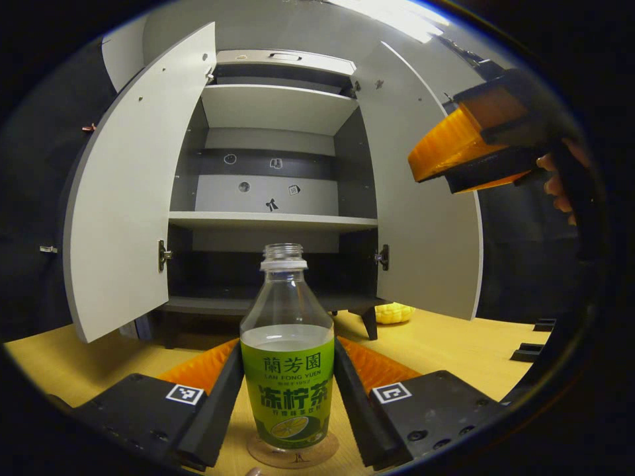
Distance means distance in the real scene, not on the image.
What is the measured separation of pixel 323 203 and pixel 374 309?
17.53 inches

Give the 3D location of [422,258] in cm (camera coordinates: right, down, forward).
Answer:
(20.1, 4.3, 36.7)

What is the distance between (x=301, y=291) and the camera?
0.404 feet

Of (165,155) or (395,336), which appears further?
(395,336)

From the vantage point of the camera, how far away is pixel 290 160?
72.7cm

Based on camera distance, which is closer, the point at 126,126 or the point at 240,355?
the point at 240,355

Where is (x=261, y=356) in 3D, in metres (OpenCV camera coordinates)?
(-0.028, 0.075, 0.097)

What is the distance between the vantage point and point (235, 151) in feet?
2.186

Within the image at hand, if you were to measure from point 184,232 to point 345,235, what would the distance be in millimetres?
486

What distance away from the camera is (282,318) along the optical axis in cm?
10.8

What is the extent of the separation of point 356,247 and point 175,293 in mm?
513

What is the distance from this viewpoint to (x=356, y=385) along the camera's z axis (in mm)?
81

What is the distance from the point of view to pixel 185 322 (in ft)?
1.716

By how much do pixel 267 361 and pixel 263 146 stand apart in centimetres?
78.0

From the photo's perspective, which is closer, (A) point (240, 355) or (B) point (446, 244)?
(A) point (240, 355)

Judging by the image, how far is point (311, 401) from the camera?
95mm

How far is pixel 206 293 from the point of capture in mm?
481

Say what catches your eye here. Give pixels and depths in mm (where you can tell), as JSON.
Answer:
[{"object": "table", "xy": [446, 344], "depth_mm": 434}, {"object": "clear bottle", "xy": [288, 369]}, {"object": "round wooden coaster", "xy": [292, 455]}]
